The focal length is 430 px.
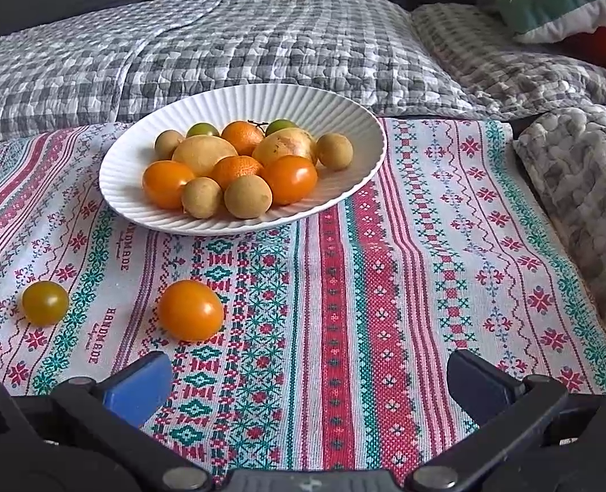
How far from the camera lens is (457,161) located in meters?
0.343

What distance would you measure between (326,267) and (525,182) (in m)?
0.202

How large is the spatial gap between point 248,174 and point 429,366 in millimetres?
157

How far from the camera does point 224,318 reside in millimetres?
238

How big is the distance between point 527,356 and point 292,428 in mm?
130

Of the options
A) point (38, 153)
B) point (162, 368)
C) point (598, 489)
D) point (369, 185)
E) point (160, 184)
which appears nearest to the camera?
point (598, 489)

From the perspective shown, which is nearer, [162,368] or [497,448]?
[497,448]

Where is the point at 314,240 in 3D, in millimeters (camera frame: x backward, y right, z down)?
(-279, 8, -4)

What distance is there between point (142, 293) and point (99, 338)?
0.040 m

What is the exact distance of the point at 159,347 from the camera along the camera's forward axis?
0.224 meters

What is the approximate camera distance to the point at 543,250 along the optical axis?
26.1 centimetres

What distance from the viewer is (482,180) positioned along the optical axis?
324 mm

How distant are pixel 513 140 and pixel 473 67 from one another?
0.162 meters

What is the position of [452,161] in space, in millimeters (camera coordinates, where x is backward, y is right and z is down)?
(-343, 127, -73)

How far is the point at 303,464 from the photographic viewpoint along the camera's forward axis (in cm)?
17.0

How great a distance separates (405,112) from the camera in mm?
367

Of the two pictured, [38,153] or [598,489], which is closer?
[598,489]

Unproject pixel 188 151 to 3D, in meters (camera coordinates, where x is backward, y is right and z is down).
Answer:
(-0.288, -0.080, -0.067)

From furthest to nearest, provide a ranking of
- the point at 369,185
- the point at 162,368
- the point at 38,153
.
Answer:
the point at 38,153 > the point at 369,185 > the point at 162,368

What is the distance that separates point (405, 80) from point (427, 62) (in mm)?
83

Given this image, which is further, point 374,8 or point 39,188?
point 374,8

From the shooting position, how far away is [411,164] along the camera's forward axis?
34.2 centimetres

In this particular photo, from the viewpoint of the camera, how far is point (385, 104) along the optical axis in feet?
1.229
